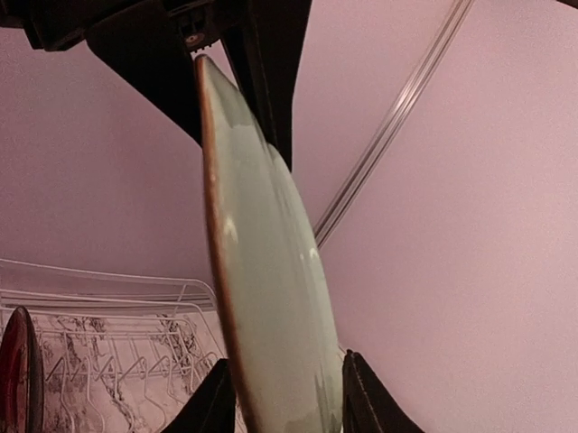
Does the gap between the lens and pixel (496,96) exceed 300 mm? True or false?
True.

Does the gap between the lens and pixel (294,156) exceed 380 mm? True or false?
True.

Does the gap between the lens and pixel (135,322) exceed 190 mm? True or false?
True.

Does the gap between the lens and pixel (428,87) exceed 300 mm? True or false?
True.

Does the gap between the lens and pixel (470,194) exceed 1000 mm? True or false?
False.

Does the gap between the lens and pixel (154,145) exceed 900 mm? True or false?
False.

